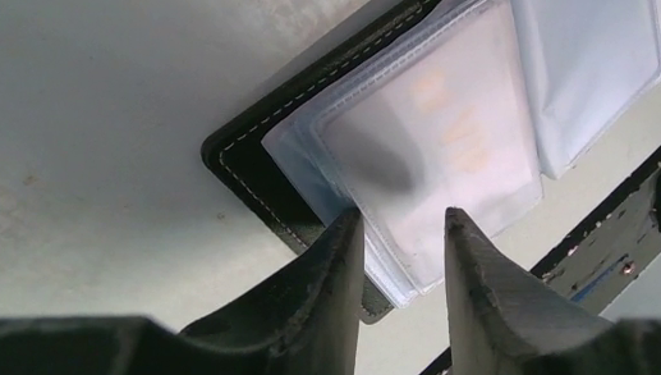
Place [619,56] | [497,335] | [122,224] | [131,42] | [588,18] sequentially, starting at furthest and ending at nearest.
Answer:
[619,56]
[588,18]
[122,224]
[131,42]
[497,335]

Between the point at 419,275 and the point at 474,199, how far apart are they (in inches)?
1.24

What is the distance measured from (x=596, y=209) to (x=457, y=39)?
180mm

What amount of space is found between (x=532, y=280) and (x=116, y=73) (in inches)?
3.23

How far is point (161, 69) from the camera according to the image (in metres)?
0.11

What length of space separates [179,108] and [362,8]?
0.04m

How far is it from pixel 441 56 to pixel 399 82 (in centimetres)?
1.3

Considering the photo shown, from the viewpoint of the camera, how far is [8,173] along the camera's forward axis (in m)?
0.10

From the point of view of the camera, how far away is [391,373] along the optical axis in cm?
24.4

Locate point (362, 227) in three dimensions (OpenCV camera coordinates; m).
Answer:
(0.009, 0.010, 0.142)

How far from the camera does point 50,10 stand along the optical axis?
92 millimetres

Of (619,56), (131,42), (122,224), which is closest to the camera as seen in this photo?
(131,42)

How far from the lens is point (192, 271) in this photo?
143 millimetres

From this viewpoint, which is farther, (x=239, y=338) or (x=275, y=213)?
(x=275, y=213)

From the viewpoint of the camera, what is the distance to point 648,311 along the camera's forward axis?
46.8cm

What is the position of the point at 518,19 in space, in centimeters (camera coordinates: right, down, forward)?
(4.9, -4.4, 13.5)

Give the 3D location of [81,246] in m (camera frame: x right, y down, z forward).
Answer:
(-0.051, 0.012, 0.122)

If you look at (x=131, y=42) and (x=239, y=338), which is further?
(x=131, y=42)

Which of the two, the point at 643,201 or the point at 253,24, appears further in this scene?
the point at 643,201

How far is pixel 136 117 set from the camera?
110 mm

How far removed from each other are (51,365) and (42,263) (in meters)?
0.09

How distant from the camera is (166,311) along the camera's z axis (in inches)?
5.79

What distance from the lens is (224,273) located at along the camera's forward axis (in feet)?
0.49
